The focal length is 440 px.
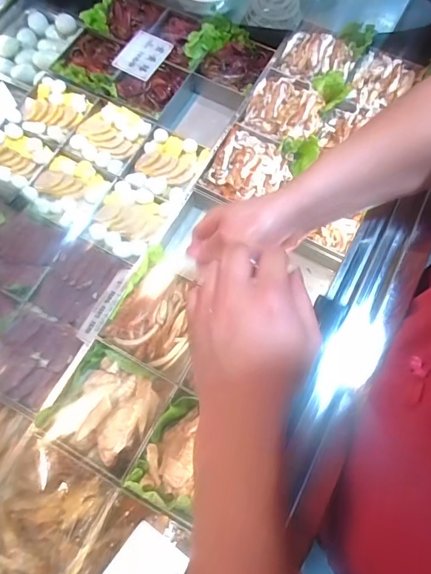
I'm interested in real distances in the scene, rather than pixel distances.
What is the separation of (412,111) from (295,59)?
0.39 metres

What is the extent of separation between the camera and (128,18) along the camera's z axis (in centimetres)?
85.7

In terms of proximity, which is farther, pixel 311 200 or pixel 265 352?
pixel 311 200

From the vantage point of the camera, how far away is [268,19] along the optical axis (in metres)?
0.85

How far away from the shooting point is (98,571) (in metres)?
0.51

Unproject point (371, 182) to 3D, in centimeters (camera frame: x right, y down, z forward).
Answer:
(14.8, -10.0, 40.5)

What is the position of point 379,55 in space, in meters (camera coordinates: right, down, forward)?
(0.271, -0.383, 0.686)

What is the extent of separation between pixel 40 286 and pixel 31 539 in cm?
33.5

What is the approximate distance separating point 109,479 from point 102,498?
0.02m

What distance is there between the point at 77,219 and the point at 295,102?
393 millimetres

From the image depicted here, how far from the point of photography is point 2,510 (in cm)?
52.6

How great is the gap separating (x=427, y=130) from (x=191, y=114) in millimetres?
561

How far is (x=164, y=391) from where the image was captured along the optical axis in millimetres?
582

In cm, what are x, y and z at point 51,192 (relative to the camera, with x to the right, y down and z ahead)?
(-27.0, -15.9, 73.4)

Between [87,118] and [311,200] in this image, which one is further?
[87,118]

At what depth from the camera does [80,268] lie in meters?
0.70

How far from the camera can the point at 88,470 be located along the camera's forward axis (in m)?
0.54

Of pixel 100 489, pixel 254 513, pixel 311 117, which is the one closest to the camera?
pixel 254 513

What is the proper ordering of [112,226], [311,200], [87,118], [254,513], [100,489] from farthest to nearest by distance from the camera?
[87,118], [112,226], [100,489], [311,200], [254,513]

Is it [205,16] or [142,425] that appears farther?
[205,16]

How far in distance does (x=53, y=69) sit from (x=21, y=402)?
24.34 inches

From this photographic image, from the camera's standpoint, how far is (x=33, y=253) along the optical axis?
711 millimetres

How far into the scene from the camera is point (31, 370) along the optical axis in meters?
0.67
